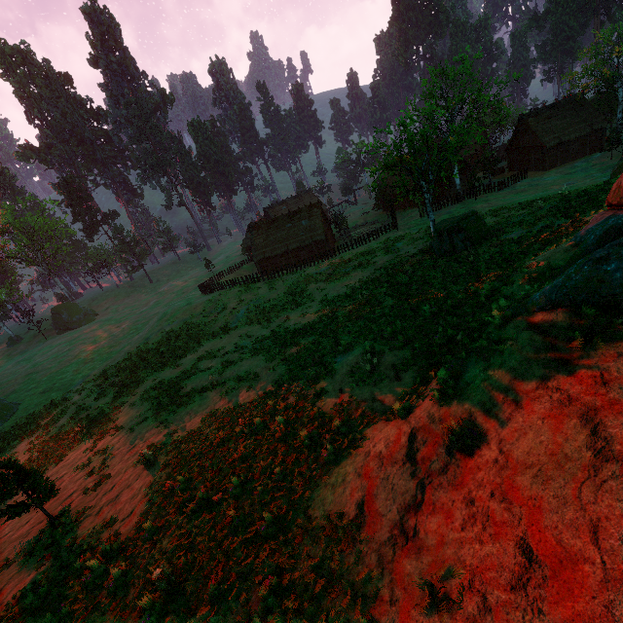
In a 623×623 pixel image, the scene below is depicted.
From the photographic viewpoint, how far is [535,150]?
44.5 m

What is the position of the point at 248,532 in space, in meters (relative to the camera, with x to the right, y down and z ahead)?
(-1.53, 5.40, 7.60)

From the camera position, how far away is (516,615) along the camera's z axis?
3.84m

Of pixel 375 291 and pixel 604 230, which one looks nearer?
pixel 604 230

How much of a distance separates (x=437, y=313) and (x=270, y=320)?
58.8ft

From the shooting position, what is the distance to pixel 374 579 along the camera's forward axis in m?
5.31

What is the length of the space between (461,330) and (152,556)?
11444mm

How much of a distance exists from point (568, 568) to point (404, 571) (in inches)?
96.0

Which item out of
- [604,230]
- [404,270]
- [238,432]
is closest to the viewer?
[604,230]

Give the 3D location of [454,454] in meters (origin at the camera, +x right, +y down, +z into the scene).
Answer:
(2.86, 2.86, 6.24)

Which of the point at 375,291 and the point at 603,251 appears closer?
the point at 603,251

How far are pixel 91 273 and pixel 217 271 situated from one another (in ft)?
128

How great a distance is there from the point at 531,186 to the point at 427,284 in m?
34.6

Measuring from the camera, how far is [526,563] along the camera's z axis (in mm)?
4113

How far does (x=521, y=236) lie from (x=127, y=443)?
24767mm

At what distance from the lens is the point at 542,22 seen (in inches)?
2859

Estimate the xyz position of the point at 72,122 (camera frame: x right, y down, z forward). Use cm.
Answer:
(-5792, -4589, 7550)

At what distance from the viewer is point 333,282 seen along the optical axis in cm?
3114

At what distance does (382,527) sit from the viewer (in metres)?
6.09

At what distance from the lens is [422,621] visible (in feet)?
14.6

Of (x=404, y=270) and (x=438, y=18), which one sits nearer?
(x=404, y=270)

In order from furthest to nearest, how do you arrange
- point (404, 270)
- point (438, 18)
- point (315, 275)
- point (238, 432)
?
point (438, 18), point (315, 275), point (404, 270), point (238, 432)

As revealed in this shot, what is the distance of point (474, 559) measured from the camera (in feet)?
15.3
